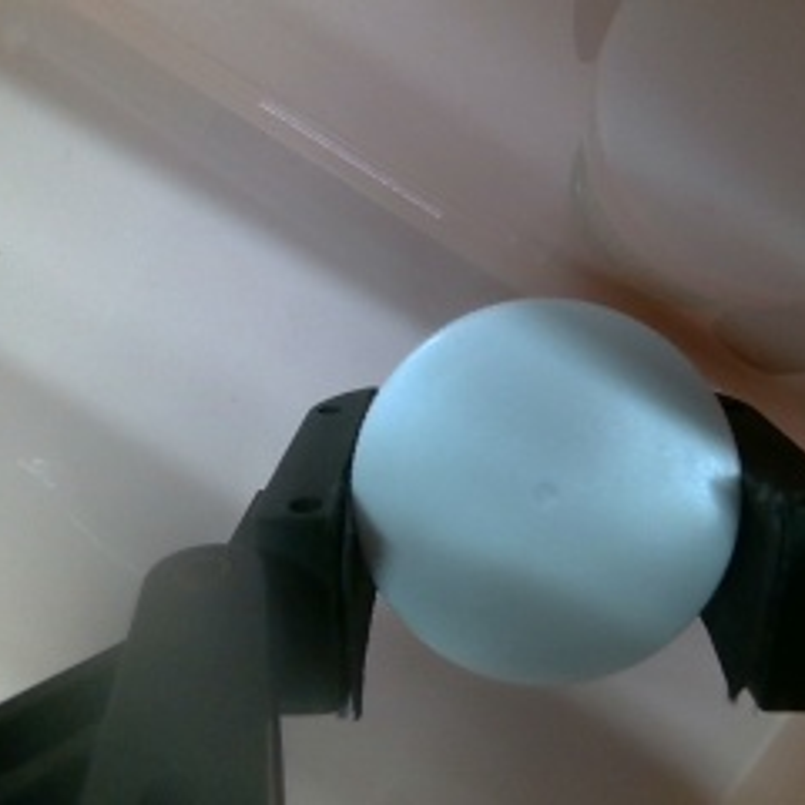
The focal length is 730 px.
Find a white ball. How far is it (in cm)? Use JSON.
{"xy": [545, 474], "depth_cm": 8.0}
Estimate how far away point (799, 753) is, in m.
0.14
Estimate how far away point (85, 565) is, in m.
0.14
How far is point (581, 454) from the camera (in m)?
0.08
